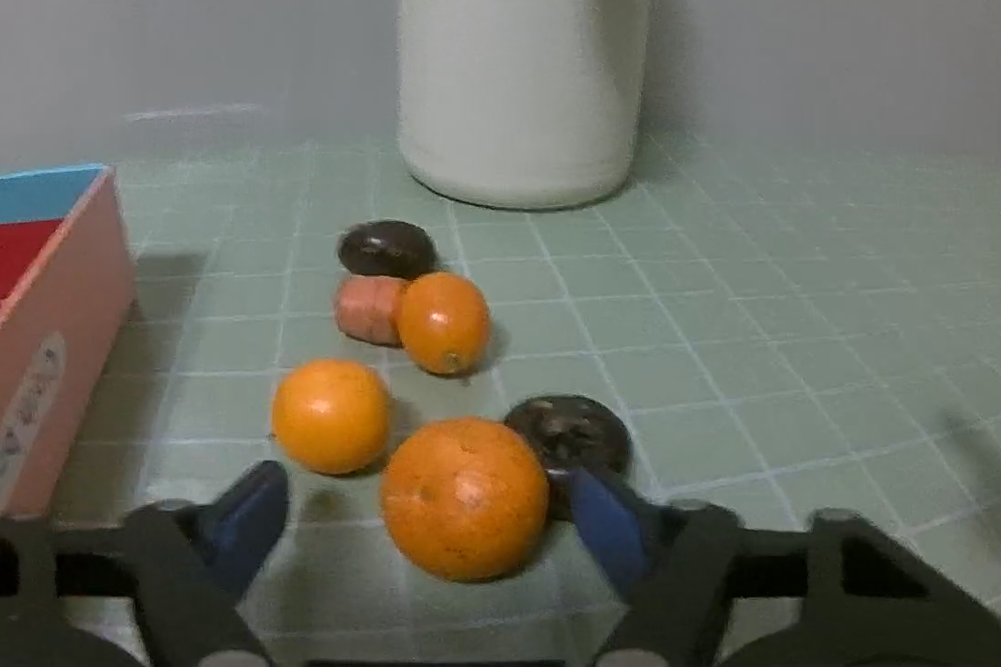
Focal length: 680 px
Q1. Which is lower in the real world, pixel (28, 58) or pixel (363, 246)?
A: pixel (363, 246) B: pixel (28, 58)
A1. A

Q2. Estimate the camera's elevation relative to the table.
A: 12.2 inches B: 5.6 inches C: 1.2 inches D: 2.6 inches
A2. B

